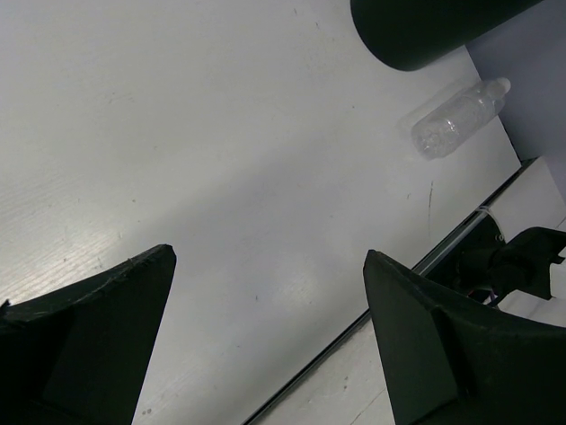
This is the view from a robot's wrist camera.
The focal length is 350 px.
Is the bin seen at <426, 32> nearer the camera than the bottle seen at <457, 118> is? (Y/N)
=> Y.
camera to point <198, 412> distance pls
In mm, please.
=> I'd say 385 mm.
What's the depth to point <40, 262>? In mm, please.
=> Around 337 mm.
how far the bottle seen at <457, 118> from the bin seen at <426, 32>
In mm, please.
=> It's about 163 mm.
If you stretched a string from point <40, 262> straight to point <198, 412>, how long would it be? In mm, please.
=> Roughly 228 mm in a straight line.
